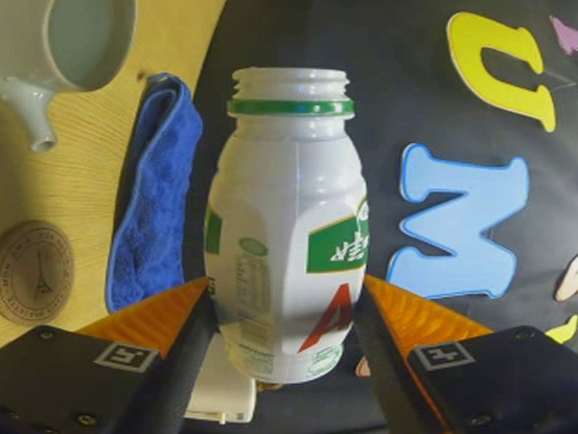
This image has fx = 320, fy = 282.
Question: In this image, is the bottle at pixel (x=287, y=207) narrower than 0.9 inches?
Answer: no

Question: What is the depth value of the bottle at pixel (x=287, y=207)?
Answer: about 3.6 inches

